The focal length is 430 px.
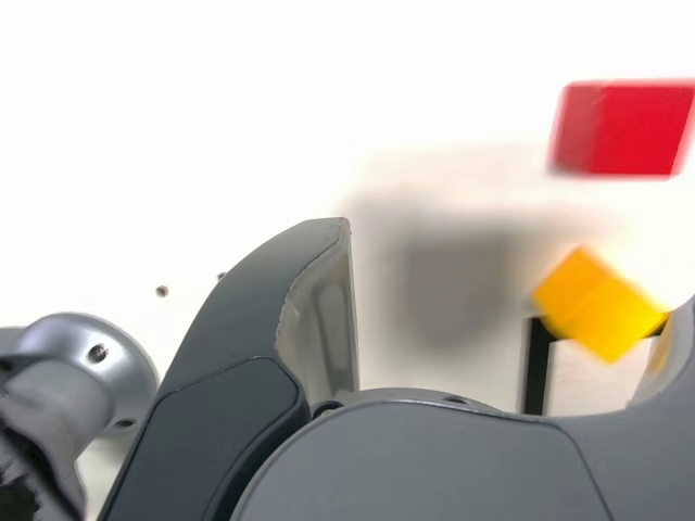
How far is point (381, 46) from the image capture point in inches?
8.27

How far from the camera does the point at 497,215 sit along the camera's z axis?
0.24 metres

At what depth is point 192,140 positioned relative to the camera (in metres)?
0.24

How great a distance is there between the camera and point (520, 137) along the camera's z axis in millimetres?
221

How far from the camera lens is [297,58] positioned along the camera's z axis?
21.6 centimetres

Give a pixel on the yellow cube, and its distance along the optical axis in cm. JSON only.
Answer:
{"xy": [596, 302], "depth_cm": 21.1}

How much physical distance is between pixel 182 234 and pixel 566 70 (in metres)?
0.23

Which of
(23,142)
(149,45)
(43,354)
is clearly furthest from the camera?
(43,354)

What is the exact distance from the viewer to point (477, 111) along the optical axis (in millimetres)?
218

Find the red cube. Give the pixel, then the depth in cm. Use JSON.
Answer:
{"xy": [623, 127], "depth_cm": 17.8}

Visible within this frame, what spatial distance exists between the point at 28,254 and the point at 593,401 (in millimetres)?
386

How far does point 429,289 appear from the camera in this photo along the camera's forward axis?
259 mm

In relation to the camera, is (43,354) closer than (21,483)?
No

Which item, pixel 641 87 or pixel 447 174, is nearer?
pixel 641 87

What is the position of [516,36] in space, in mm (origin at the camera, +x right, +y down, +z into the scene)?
(83, -109, 203)

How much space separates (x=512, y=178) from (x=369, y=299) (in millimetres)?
108

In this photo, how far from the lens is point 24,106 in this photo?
23.8cm

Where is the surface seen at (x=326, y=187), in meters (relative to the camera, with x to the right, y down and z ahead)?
(-0.010, -0.042, 0.240)

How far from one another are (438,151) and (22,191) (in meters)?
0.25
